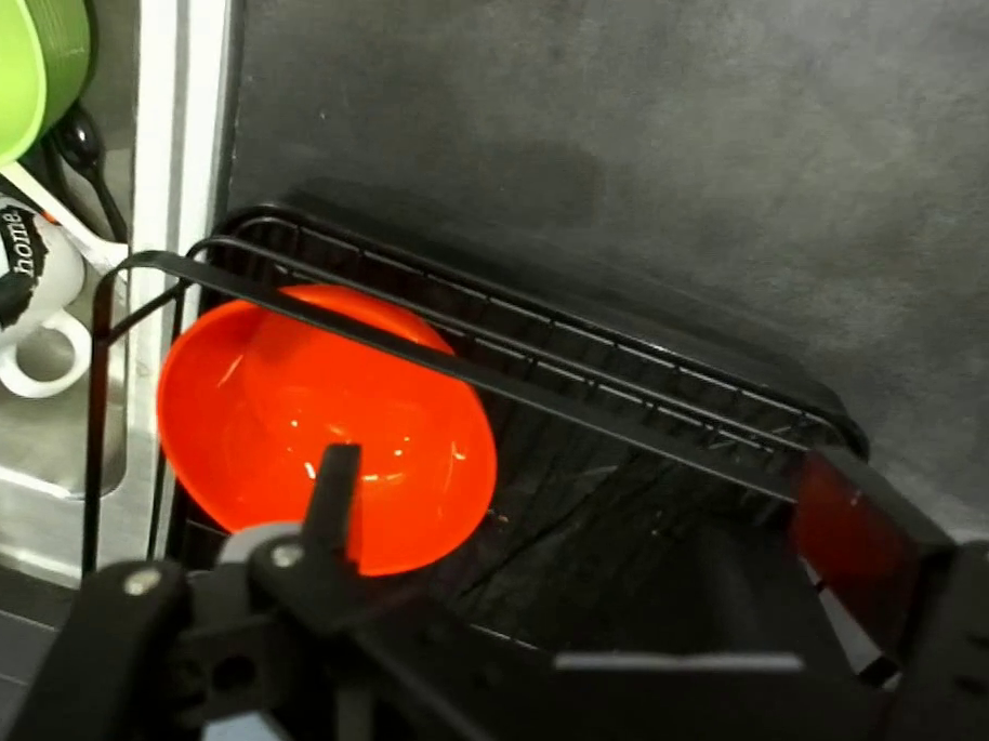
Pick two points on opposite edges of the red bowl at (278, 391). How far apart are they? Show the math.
Actual size ≈ 13.8 cm
Opposite edges: (160, 387), (487, 507)
Size in pixels = √((487 - 160)² + (507 - 387)²) = 348 px
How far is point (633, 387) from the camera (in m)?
0.31
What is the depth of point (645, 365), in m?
0.32
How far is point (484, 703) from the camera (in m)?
0.08
